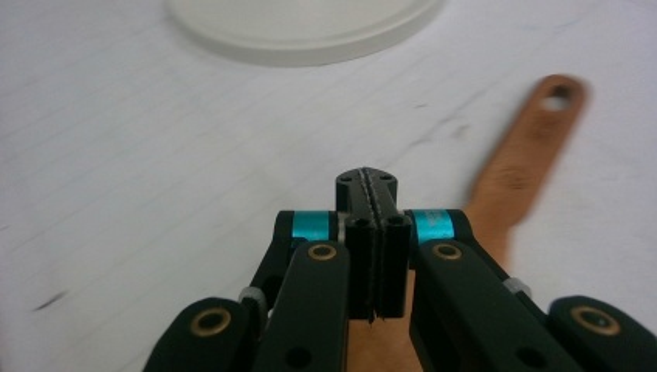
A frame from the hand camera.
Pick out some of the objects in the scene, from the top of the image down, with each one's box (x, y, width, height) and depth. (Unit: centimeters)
- white round plate: [169, 0, 276, 67]; 19.7 cm
- brown wooden spatula: [463, 74, 123, 191]; 14.4 cm

